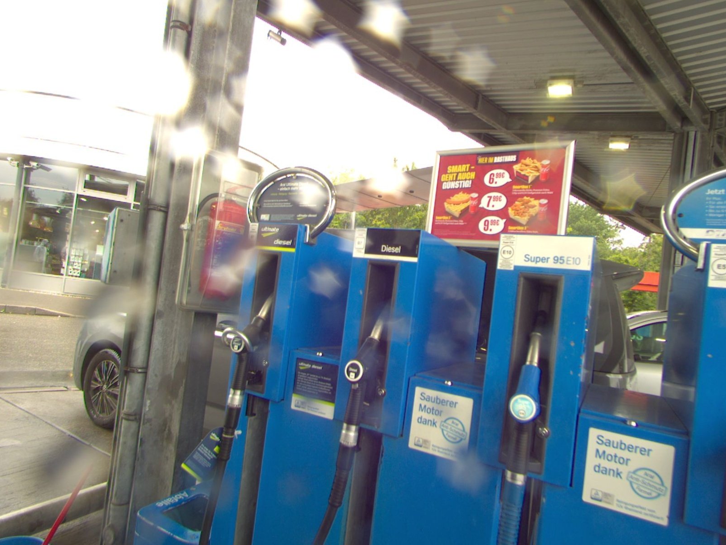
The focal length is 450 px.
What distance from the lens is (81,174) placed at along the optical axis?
13.1 meters

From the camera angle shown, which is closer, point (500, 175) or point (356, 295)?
point (500, 175)

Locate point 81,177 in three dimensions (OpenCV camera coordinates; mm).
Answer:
(-8229, -2652, 13047)

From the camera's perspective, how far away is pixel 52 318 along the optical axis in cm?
939

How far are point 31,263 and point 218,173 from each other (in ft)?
48.2

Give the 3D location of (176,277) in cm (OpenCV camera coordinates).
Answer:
(-83, 2, 199)

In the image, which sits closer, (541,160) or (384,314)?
(541,160)

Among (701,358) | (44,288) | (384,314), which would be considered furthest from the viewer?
(44,288)

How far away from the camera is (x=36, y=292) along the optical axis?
1271 centimetres

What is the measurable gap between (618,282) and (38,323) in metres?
10.3

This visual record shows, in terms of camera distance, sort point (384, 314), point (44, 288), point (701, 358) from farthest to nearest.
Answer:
point (44, 288)
point (384, 314)
point (701, 358)

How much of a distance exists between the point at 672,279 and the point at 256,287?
4.85 feet

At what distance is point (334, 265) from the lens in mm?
1457

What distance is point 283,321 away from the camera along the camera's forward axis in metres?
2.90

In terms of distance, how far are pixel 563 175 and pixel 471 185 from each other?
0.86 ft

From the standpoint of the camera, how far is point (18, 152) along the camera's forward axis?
41.2 ft

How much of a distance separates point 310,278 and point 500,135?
0.72 metres

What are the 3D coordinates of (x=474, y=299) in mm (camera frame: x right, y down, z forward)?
(373, 86, 1500)

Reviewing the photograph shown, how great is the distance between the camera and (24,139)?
1261 cm

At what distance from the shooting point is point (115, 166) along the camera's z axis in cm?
1298

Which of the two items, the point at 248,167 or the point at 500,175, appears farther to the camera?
the point at 248,167

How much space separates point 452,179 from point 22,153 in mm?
15225

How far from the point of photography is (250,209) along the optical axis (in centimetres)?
163
